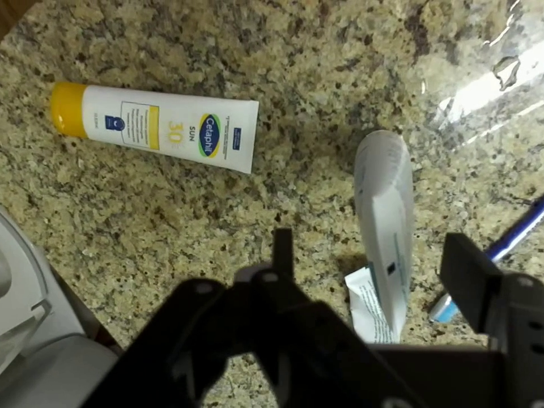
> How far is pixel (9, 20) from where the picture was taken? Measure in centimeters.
Somewhere near 129 cm.
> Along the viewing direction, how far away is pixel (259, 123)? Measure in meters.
The camera is 0.33 m from pixel (259, 123).
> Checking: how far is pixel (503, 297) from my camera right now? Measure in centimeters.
The camera is 11 cm from pixel (503, 297).
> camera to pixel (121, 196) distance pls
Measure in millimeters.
391 mm or so.
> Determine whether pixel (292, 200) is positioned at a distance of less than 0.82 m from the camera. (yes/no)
yes
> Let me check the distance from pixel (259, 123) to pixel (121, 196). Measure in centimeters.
About 15 cm.
